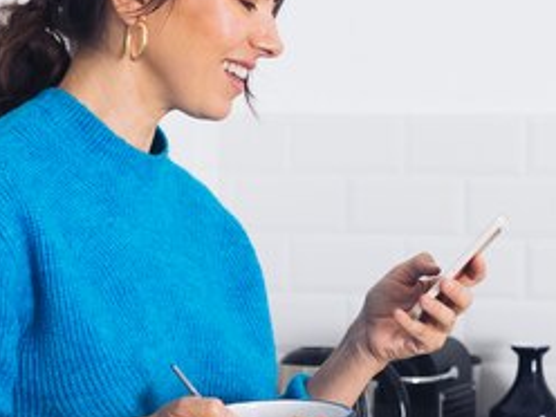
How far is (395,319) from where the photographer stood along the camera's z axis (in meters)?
2.01

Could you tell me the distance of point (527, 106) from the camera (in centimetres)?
309

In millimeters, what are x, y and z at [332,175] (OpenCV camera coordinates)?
(94, -56, 3202)

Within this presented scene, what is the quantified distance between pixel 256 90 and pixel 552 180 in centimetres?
53

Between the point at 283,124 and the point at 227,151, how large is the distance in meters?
0.11

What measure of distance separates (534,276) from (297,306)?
41 centimetres

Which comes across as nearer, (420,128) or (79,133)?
(79,133)

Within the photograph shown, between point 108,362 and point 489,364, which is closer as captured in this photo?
point 108,362

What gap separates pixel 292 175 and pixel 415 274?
3.86ft

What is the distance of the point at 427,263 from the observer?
2.04 metres

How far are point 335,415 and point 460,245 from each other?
56.9 inches

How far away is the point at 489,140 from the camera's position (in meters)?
3.11

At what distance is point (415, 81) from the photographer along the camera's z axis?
3.14 m

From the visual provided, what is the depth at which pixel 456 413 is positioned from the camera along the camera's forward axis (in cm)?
296

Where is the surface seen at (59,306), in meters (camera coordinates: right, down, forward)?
(-0.20, 0.09, 1.66)

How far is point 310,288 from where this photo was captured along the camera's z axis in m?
3.20

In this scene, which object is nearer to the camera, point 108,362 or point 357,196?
point 108,362

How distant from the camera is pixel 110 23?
183cm

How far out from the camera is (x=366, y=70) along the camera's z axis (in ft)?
10.4

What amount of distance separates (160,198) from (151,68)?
13 cm

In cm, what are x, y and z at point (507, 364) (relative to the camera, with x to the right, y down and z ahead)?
(38, 26, 312)
